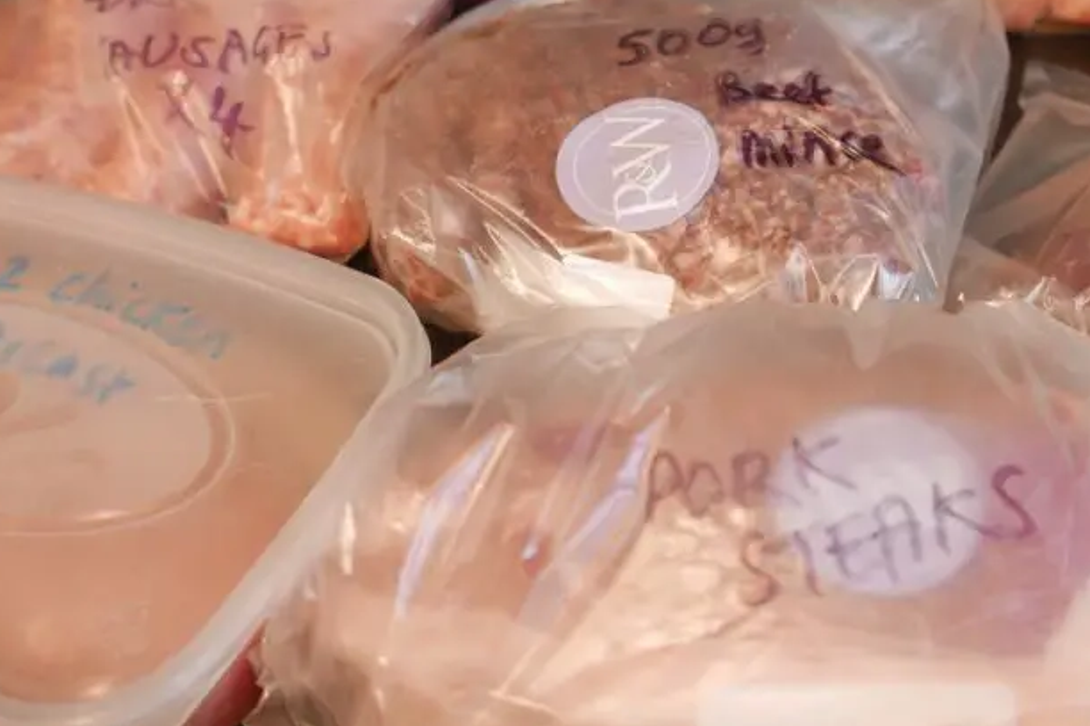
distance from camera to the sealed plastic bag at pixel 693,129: 591 millimeters.
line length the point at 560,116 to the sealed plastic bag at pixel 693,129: 39 millimeters.
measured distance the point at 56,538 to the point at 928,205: 251 millimeters.
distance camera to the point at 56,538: 535 millimeters.
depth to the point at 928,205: 589 millimeters.
